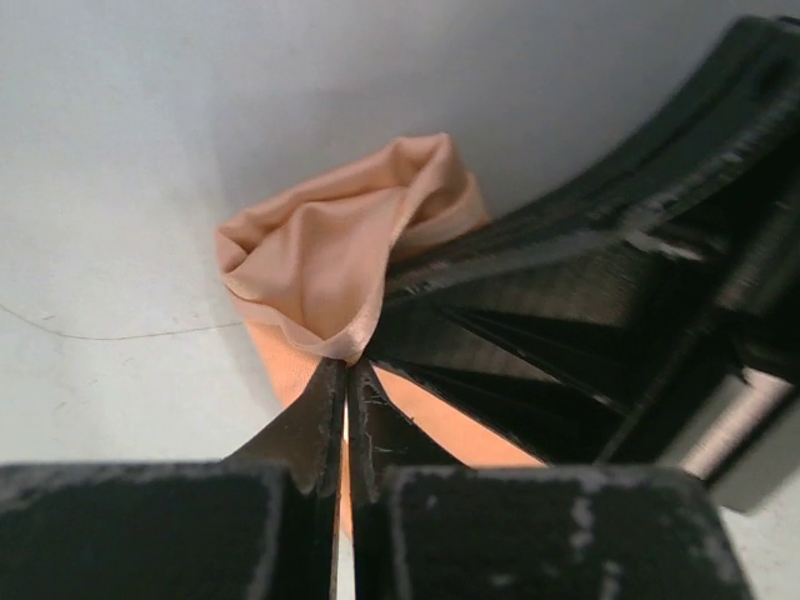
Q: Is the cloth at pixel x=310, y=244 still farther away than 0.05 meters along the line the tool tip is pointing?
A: No
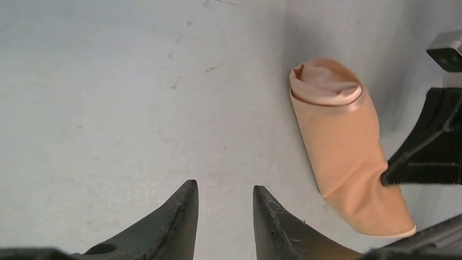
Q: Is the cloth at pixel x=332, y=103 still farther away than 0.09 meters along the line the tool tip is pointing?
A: Yes
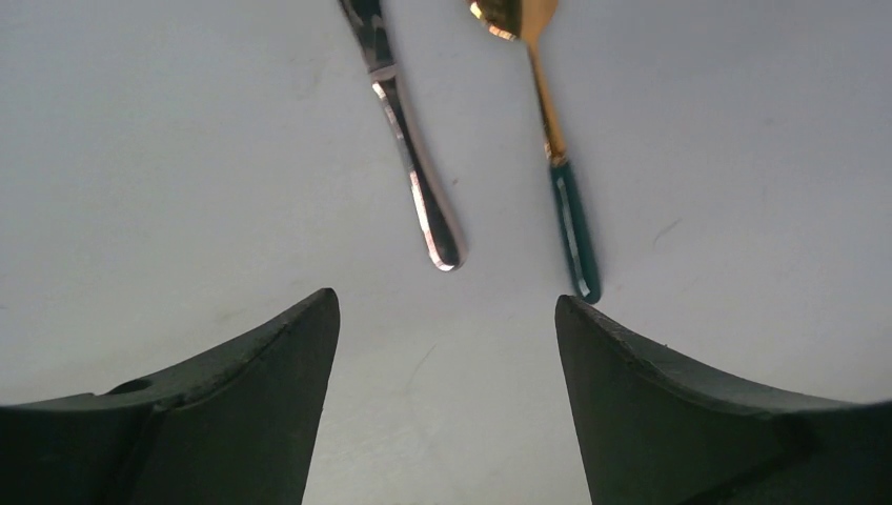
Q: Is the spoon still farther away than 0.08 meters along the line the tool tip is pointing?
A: Yes
